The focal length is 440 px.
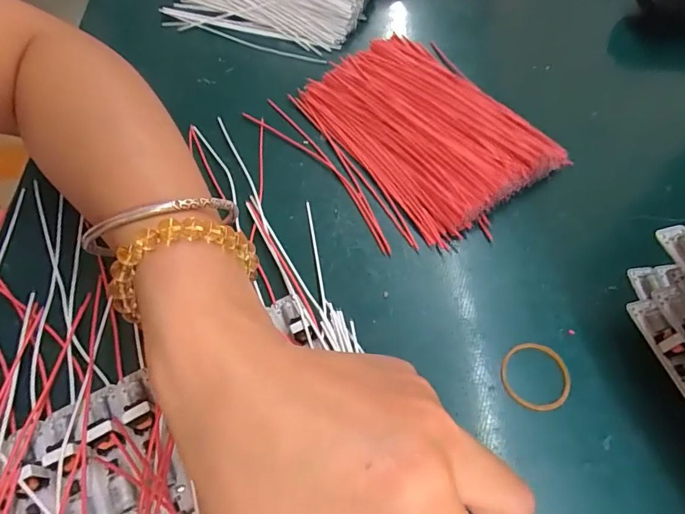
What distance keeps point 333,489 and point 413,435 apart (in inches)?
1.01

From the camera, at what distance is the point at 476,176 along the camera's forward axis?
243mm

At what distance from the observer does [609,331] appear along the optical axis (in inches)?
8.29

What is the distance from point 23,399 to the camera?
0.199 m

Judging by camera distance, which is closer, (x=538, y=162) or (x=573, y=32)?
(x=538, y=162)

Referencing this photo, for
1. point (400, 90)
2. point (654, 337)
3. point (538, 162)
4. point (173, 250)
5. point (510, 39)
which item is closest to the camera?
point (173, 250)

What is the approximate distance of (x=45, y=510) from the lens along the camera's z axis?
0.172m

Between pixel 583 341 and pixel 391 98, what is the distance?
0.179 m

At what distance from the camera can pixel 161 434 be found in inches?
7.47

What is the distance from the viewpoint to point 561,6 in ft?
1.381

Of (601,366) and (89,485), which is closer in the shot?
(89,485)

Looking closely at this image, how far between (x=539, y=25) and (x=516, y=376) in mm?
395

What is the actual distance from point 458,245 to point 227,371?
15.0 cm

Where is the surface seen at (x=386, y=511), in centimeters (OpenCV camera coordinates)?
(1.1, 6.4, 11.2)

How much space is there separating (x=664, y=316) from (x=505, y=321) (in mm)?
67

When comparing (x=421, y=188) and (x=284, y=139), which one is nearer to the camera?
(x=421, y=188)

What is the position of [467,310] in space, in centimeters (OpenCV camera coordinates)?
(6.3, 2.6, 21.7)

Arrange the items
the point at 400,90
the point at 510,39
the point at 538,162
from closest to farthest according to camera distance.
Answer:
the point at 538,162 < the point at 400,90 < the point at 510,39

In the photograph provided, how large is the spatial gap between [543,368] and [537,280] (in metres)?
0.048

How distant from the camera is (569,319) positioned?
215 mm

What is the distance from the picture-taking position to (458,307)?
0.218m

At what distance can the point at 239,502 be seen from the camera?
0.389 feet

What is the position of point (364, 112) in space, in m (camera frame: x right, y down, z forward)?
(0.015, -0.093, 0.284)
